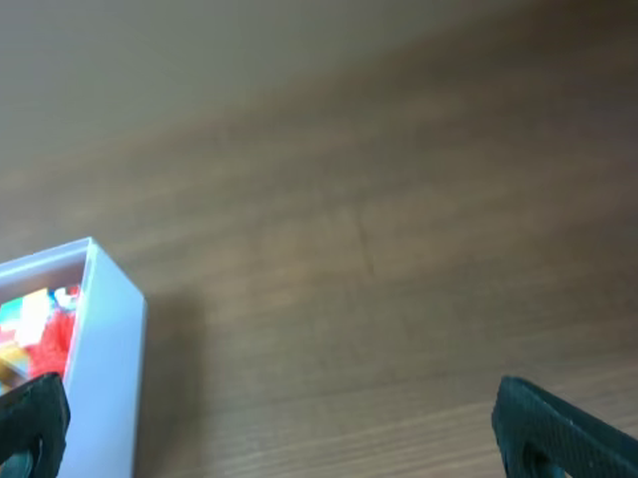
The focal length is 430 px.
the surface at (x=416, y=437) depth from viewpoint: 28.9 cm.
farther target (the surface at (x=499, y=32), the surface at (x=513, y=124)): The surface at (x=499, y=32).
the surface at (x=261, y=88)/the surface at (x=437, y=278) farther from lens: The surface at (x=261, y=88).
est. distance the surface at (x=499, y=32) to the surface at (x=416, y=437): 53.7 cm.
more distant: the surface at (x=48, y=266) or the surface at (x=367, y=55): The surface at (x=367, y=55).
